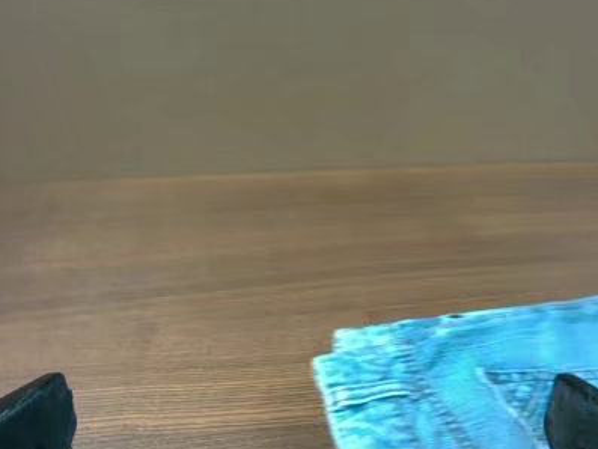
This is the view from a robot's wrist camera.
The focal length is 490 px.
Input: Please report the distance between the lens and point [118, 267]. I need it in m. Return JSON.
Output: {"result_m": 0.439}
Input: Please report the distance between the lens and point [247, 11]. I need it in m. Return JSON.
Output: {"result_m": 0.515}
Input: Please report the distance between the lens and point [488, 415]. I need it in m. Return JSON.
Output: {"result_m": 0.290}
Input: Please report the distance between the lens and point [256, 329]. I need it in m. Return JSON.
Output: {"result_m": 0.366}
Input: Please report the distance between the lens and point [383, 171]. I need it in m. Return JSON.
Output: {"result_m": 0.613}
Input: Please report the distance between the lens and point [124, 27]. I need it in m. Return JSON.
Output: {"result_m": 0.515}
